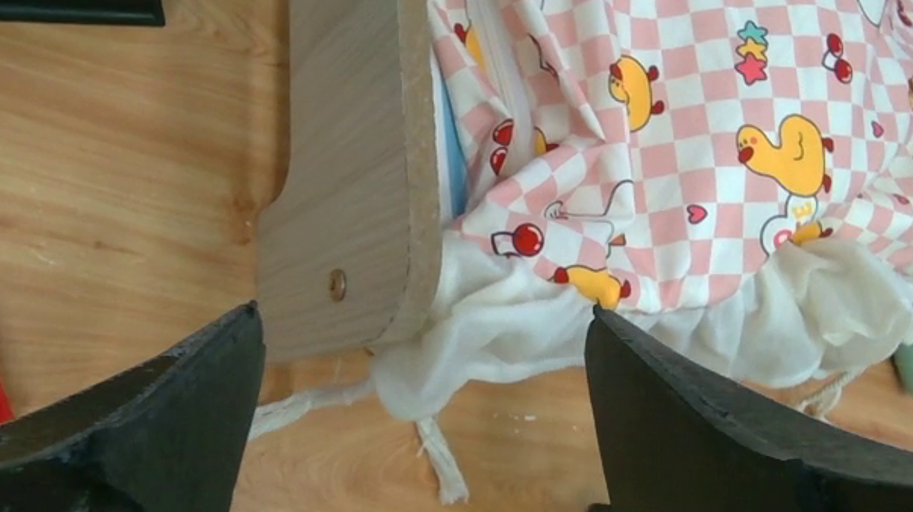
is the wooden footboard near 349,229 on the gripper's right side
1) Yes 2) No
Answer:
2
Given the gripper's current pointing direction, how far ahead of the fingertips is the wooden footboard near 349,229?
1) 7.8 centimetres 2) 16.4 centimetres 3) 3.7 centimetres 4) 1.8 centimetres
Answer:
1
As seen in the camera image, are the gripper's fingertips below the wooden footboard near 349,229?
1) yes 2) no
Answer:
1
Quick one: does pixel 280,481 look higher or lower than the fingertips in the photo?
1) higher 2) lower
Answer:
2
